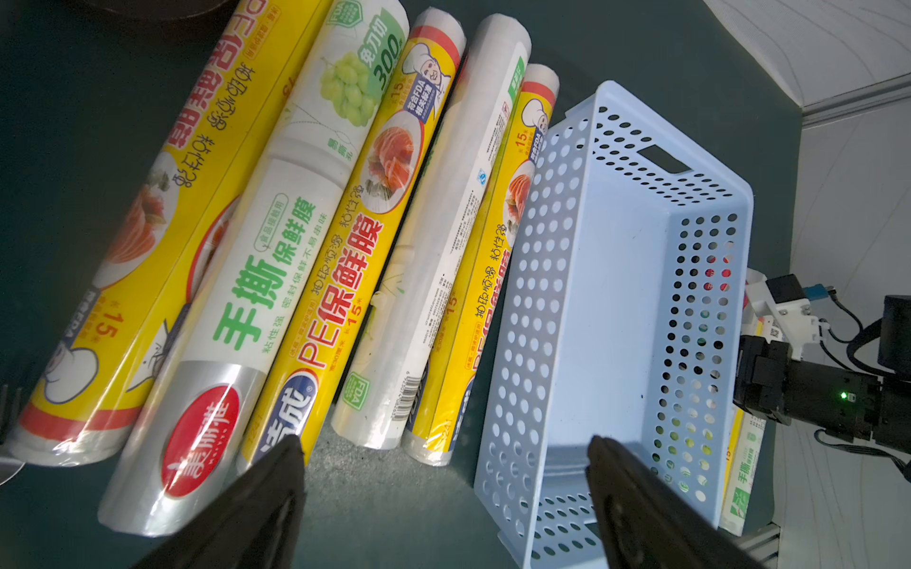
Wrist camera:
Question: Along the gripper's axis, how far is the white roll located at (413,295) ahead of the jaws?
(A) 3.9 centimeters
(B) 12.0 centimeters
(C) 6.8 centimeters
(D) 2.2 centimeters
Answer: (B) 12.0 centimeters

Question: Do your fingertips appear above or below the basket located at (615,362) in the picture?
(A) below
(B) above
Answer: (A) below

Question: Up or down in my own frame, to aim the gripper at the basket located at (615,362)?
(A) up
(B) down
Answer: (B) down

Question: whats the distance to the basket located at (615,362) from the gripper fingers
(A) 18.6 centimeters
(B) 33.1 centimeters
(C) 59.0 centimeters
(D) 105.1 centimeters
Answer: (B) 33.1 centimeters

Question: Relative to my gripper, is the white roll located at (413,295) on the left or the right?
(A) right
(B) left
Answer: (B) left

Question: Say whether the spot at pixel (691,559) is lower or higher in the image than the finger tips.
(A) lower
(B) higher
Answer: (A) lower

